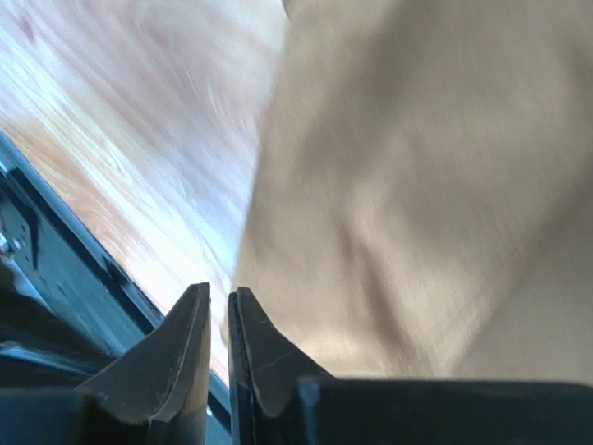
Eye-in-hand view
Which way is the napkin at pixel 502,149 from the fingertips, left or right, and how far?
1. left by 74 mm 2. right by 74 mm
2
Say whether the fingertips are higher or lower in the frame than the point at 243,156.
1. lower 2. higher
1
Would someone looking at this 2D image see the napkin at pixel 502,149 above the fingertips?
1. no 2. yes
2
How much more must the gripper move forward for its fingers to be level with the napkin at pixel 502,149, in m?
0.021 m.
